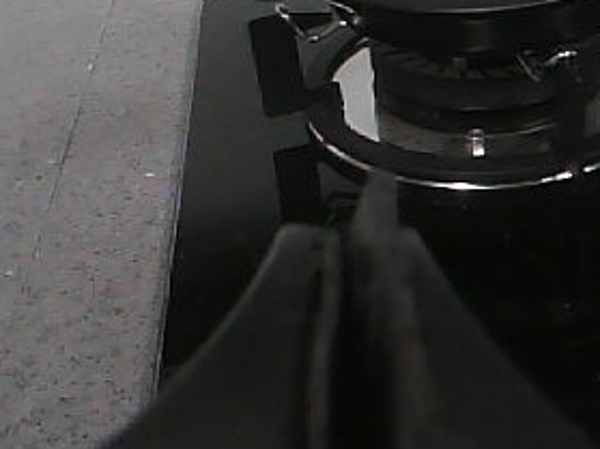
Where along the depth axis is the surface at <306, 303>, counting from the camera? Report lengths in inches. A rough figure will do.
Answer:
4
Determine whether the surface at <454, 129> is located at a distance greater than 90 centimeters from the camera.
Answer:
No
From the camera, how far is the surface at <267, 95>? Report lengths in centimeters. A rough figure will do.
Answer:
48
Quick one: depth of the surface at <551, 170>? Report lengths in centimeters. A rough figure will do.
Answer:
43
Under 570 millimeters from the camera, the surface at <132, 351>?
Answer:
Yes
